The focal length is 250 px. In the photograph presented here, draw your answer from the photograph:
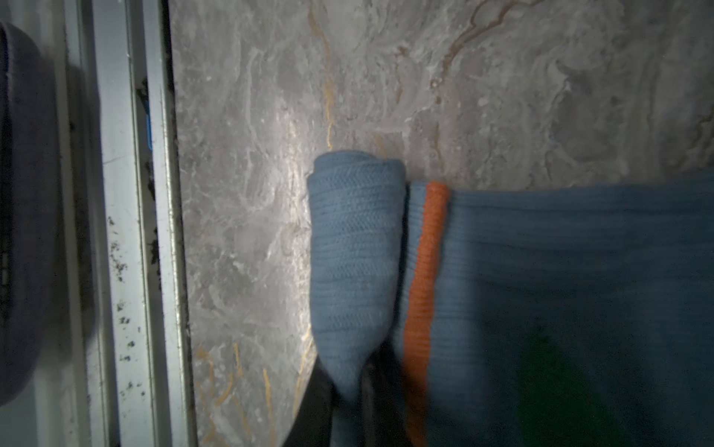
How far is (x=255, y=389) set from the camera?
0.113 metres

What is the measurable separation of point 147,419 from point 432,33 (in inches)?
8.22

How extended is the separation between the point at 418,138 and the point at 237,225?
0.087m

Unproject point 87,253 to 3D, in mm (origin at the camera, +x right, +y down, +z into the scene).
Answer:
(-130, 17, 127)

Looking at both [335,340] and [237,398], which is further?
[237,398]

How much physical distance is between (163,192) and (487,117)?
5.76 inches

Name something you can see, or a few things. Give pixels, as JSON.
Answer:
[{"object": "light blue sock", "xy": [560, 252]}]

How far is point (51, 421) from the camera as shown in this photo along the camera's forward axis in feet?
0.417

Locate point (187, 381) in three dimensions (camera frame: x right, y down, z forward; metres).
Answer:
(-0.075, 0.073, 0.120)

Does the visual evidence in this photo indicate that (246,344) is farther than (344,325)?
Yes

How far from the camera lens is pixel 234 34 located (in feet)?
0.380

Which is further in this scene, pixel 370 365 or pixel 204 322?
pixel 204 322

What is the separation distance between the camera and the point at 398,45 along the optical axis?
0.103 meters

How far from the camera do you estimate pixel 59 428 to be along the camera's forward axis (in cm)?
12.6

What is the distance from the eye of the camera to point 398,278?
0.280 feet

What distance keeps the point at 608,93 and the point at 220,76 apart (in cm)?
15.6

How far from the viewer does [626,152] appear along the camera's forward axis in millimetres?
89

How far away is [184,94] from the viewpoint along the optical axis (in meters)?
0.120
